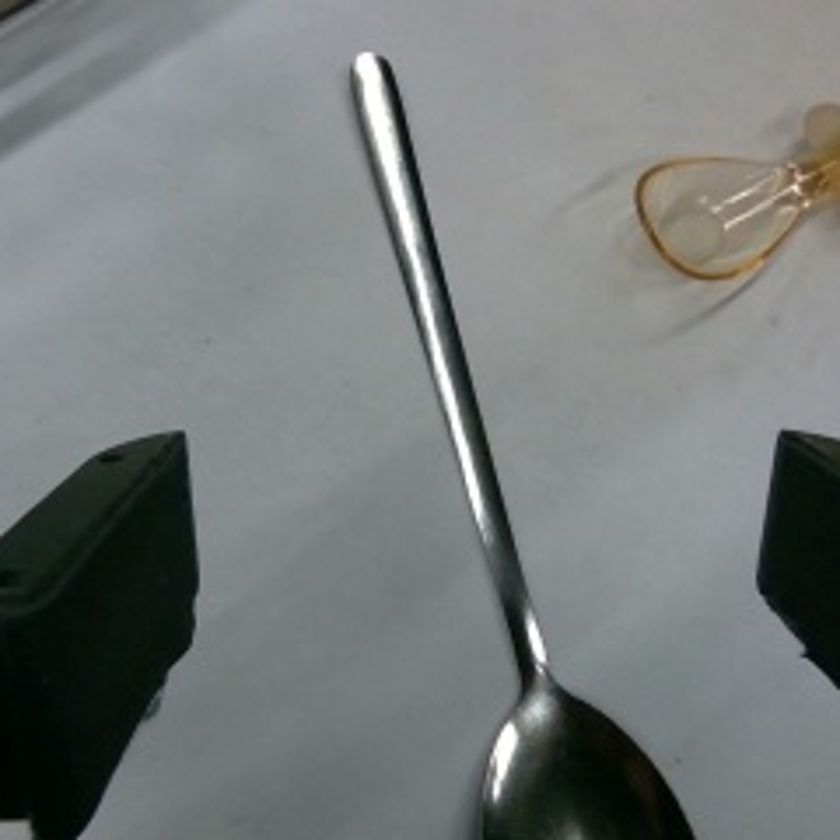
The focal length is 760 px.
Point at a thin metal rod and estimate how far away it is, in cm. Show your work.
Position in the image: (376, 92)
Endpoints: (365, 54), (529, 680)
Size in the image = sqrt((529 - 365)^2 + (680 - 54)^2) = 647 px
Physical size: about 13.6 cm
Depth = focal length * physical size / size in the image = 760 * 13.6 / 647 = 16.0 cm
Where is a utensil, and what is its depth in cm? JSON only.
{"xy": [722, 204], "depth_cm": 16.4}
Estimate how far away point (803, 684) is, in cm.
14.5
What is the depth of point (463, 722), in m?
0.14
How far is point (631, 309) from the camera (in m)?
0.16
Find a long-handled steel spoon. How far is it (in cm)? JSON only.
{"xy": [572, 785], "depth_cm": 13.7}
